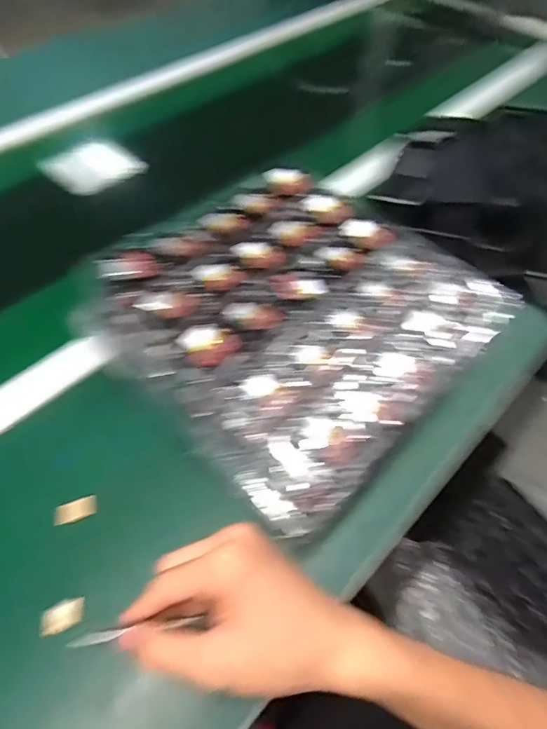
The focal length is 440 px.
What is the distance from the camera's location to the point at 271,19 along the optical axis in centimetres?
122.5

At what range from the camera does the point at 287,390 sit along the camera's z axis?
335 mm

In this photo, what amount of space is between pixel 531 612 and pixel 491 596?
72mm

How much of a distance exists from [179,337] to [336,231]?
7.46 inches

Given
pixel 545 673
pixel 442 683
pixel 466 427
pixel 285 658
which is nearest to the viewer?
pixel 285 658

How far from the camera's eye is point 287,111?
1406 mm

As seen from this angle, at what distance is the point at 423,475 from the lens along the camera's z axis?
0.37m

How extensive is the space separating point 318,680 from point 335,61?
1442 mm

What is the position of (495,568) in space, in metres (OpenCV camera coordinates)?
(0.466, 0.428, 0.926)

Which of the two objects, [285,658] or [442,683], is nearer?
[285,658]

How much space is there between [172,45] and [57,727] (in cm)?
159.7

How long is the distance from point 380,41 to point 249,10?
1.257 feet

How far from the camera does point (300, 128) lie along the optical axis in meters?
1.43

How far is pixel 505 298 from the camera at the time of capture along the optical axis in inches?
15.77

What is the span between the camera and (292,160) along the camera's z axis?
4.921 feet

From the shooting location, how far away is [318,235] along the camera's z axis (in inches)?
16.58

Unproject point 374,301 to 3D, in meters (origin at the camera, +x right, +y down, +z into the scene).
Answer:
(0.088, -0.056, 0.388)

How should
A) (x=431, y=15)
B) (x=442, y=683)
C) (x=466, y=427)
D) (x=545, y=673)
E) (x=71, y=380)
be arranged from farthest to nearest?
(x=431, y=15), (x=545, y=673), (x=71, y=380), (x=466, y=427), (x=442, y=683)

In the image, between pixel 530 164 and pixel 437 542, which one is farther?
pixel 437 542

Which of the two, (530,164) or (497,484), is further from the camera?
(497,484)

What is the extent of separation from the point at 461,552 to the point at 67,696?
2.633 feet

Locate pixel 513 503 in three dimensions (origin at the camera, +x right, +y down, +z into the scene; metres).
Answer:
(0.561, 0.325, 1.031)

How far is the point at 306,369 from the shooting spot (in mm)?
346
